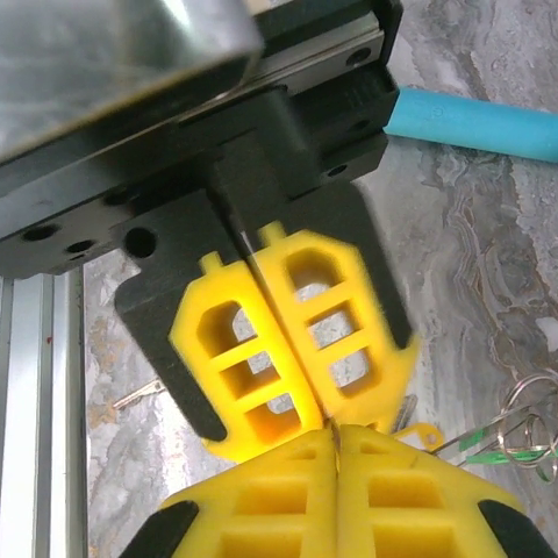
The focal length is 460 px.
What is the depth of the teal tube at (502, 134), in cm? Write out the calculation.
Actual size ≈ 3.1 cm
Endpoints: (500, 152), (508, 106)
Size in the image = sqrt((508 - 500)^2 + (152 - 106)^2) = 47 px
Depth = focal length * actual size / size in the image = 460 * 3.1 / 47 = 30.3 cm
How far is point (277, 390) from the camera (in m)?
0.096
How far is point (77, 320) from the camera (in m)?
0.307
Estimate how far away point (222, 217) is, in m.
0.094
